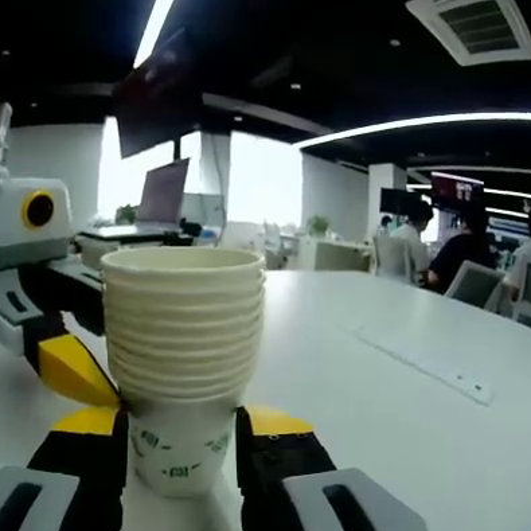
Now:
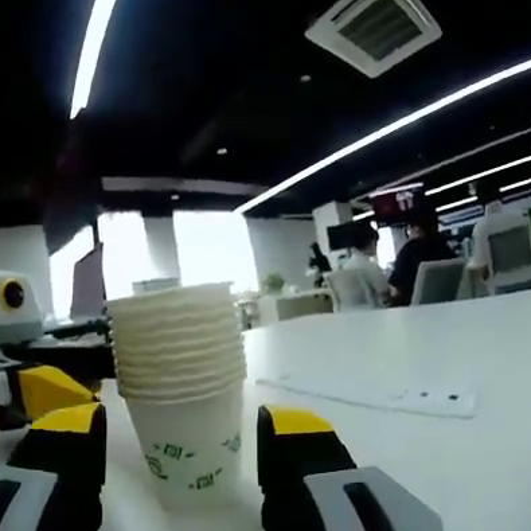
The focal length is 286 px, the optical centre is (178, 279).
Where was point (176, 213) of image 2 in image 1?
[235, 134]
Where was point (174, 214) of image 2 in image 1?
[232, 134]
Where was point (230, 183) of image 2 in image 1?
[296, 117]
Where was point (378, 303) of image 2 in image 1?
[414, 279]
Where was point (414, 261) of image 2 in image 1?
[459, 256]
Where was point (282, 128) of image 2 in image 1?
[360, 80]
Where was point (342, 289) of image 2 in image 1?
[384, 254]
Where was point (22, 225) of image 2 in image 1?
[75, 123]
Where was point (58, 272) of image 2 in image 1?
[107, 172]
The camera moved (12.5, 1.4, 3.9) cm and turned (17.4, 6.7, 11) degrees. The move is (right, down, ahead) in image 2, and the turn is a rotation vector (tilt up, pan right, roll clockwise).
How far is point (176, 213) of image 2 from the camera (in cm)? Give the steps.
In image 1: (235, 134)
Lens distortion: too large to triangulate
Depth ~ 564.1 cm
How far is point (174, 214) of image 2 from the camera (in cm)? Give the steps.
In image 1: (232, 134)
Lens distortion: too large to triangulate
Depth ~ 561.8 cm
